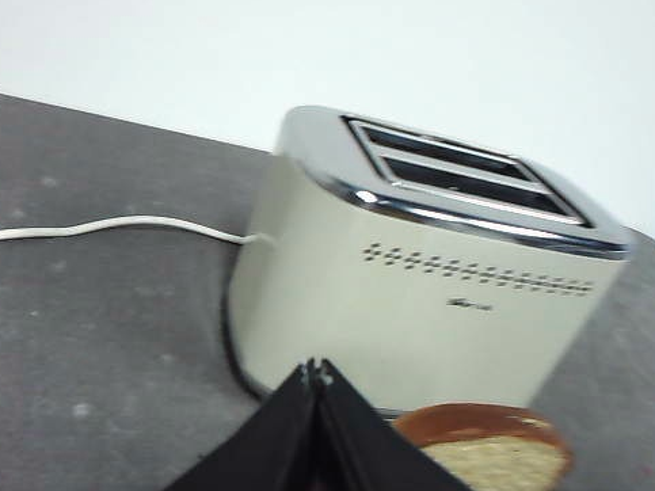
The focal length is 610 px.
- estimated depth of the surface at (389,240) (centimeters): 35.9
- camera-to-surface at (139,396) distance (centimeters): 40.6
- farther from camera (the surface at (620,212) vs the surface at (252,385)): surface at (620,212)
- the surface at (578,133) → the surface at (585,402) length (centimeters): 48.1
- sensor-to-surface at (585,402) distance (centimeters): 58.0
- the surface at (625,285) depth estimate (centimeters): 85.8
